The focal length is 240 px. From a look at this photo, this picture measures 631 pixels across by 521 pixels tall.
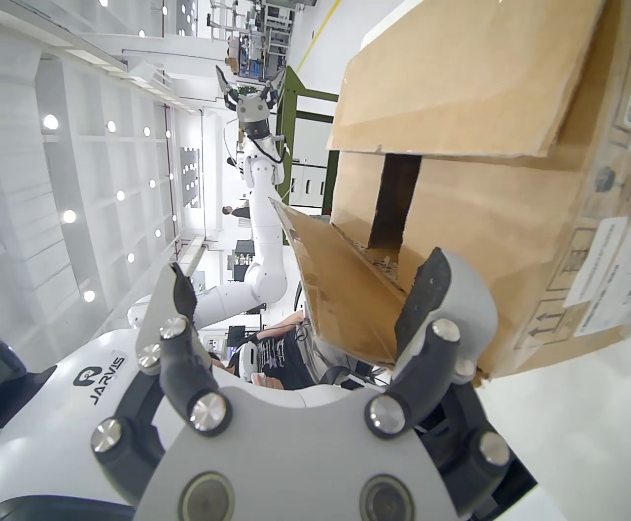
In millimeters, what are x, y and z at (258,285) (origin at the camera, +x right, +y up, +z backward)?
(-131, -93, -638)

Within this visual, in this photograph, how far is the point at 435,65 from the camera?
15.6cm

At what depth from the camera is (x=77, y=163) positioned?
3917 mm

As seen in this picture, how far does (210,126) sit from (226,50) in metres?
2.091

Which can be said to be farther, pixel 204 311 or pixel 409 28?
pixel 204 311

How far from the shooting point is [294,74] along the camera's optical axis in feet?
2.840

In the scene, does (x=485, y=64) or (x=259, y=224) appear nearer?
(x=485, y=64)

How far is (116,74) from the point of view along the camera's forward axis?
14.717 ft

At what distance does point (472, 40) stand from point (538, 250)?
0.130m

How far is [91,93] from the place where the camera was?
158.93 inches

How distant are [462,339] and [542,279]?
2.72 inches

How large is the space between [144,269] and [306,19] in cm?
637.7

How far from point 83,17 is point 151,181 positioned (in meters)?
3.475

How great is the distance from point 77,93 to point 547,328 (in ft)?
20.247

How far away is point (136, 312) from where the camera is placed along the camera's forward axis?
0.495 m

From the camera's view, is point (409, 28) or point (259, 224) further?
point (259, 224)

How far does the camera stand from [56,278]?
3786mm

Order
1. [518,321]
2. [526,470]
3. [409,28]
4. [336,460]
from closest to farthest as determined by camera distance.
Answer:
1. [336,460]
2. [518,321]
3. [409,28]
4. [526,470]

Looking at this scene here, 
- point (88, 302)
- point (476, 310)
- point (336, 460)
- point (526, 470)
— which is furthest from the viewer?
point (88, 302)

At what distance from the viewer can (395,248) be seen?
28.3 centimetres

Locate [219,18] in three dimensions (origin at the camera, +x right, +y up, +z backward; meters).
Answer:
(-1.814, 4.915, -4.598)

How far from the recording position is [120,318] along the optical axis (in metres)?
5.081

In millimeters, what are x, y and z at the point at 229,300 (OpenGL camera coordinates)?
(-204, -130, -622)
